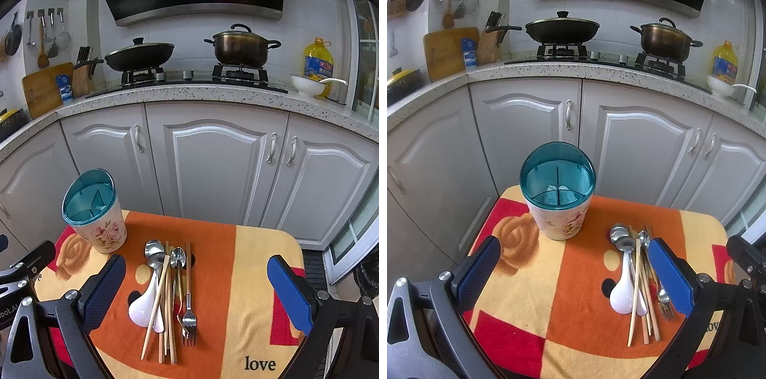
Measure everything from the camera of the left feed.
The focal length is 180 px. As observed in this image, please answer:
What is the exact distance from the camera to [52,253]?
115 mm

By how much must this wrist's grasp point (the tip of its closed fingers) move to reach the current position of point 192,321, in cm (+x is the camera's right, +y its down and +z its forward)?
(-0.1, 16.4, 10.9)

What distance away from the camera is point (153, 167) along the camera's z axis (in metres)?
0.685

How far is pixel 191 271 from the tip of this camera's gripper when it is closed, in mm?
214

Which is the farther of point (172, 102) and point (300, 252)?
point (172, 102)

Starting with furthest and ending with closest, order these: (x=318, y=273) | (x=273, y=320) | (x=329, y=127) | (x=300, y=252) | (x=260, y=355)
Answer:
1. (x=318, y=273)
2. (x=329, y=127)
3. (x=300, y=252)
4. (x=273, y=320)
5. (x=260, y=355)

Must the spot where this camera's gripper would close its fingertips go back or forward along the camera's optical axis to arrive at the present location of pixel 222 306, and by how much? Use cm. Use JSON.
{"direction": "forward", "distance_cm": 12.9}

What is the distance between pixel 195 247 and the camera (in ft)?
1.162

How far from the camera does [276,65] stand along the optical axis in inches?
28.85

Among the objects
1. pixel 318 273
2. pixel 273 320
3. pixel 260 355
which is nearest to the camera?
pixel 260 355

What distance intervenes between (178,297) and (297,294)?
25.9cm

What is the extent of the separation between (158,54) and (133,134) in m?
0.383

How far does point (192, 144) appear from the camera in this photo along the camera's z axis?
0.585 metres

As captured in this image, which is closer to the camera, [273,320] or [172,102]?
[273,320]

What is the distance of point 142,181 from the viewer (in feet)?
2.451

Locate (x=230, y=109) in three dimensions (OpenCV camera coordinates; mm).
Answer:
(118, -235, 479)

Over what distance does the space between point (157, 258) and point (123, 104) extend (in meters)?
0.495

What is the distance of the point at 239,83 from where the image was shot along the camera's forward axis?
0.486 m

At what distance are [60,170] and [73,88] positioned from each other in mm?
557

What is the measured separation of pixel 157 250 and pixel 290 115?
0.503 meters

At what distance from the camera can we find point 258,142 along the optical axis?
1.711ft

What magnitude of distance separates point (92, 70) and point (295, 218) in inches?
52.81

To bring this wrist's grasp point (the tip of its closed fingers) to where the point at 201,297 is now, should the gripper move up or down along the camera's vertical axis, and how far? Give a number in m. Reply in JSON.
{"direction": "down", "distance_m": 0.137}

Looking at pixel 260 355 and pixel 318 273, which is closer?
pixel 260 355

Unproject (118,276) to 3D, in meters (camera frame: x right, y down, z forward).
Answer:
(-0.045, 0.054, 0.097)

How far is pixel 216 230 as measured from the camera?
1.258 feet

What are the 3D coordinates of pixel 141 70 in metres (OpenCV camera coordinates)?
(-0.218, -0.553, 0.675)
